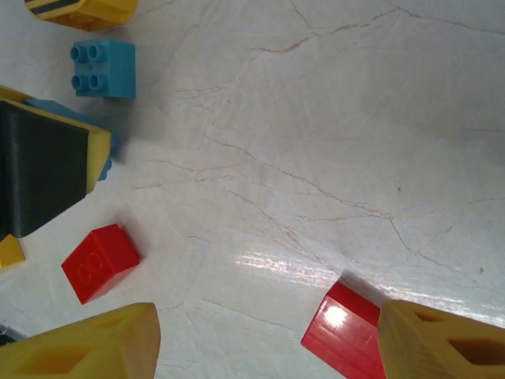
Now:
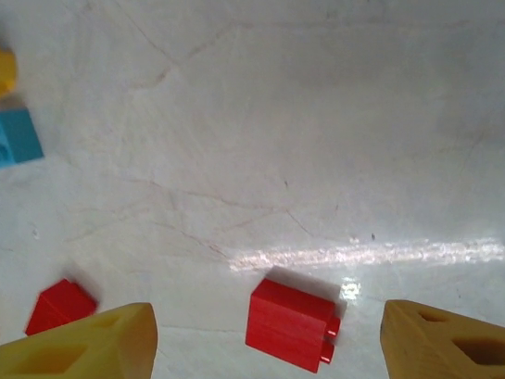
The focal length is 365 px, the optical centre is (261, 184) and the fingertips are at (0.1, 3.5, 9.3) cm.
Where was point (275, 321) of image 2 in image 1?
[344, 328]
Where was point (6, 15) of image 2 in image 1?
out of view
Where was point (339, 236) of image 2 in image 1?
[441, 260]
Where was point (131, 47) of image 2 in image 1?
[270, 8]
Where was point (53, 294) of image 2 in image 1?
[102, 235]
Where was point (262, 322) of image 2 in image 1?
[326, 325]
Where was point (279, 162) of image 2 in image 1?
[399, 165]
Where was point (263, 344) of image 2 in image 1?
[321, 349]
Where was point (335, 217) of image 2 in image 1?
[444, 238]
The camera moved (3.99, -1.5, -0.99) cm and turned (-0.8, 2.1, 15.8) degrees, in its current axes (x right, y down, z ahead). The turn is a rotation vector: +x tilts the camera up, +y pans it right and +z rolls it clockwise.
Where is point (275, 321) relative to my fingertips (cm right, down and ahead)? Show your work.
Same point in image 1: (344, 328)
Lens distortion: small
Corrected for the turn = (344, 328) rotated by (0.8, -2.1, -15.8) degrees = (365, 295)
Parallax in x = 365 - 275 = 90 px
Pixels from centre = 365 - 261 = 104 px
Depth = (focal length · move right - pixels from centre · move ahead) / parallax = (365 · 3.99 - 104 · (-0.99)) / 90 = (1456.35 - (-102.96)) / 90 = 1559.31 / 90 = 17.3 cm
Right of the camera = (x - centre x) · depth / focal length = (275 - 261) · 17.3 / 365 = 0.7 cm
Down from the camera = (y - centre y) · depth / focal length = (321 - 184) · 17.3 / 365 = 6.5 cm
From the fingertips = (right, down, depth) - fingertips = (0.7, 6.5, 17.3) - (0.1, 3.5, 9.3) = (0.6, 3.0, 8.0) cm
Between the fingers? no
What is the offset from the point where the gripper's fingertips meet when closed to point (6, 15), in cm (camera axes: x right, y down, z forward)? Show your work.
Same point in image 1: out of view, so can't triangulate
Estimated depth ≈ 20.8 cm
Right of the camera ≈ -14.7 cm
Down from the camera ≈ -9.8 cm
From the fingertips = (right, down, depth) - fingertips = (-14.7, -9.8, 20.8) - (0.1, 3.5, 9.3) = (-14.8, -13.3, 11.5) cm
Between the fingers? no
